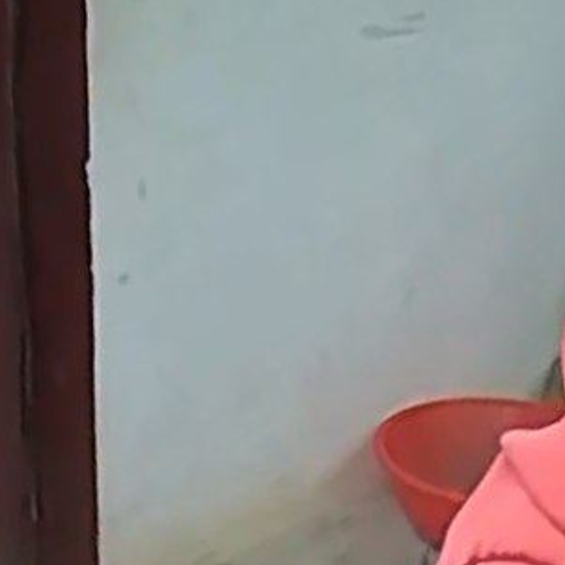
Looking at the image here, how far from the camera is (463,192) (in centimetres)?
209.4

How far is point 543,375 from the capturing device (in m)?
2.242

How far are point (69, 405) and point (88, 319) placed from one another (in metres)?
0.120

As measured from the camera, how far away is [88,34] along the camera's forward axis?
1471mm

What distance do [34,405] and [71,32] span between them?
503 mm

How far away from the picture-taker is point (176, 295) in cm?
176.3

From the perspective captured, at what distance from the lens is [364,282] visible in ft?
6.626

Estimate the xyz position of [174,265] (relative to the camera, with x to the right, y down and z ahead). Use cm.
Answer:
(-14.3, -2.2, 174.8)

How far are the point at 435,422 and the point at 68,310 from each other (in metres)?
0.690

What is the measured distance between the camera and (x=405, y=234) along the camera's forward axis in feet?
6.709

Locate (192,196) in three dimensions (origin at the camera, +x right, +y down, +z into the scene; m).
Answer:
(-0.117, -0.112, 1.724)

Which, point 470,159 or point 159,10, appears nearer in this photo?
point 159,10

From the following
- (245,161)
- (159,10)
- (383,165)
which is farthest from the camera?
(383,165)

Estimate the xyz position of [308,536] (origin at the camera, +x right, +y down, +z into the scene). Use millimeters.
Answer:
(37, 373, 1996)

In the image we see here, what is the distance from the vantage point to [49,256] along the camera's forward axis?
1.674 meters

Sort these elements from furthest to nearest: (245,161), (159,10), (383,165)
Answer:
(383,165) > (245,161) > (159,10)

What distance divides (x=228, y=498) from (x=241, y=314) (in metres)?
0.266

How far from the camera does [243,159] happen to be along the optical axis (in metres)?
1.779

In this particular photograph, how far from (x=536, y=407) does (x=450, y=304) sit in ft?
0.753

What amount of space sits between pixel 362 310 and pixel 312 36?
445 mm

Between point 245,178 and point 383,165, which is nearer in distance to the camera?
point 245,178

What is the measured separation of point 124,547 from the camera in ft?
5.916

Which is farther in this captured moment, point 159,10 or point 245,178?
point 245,178
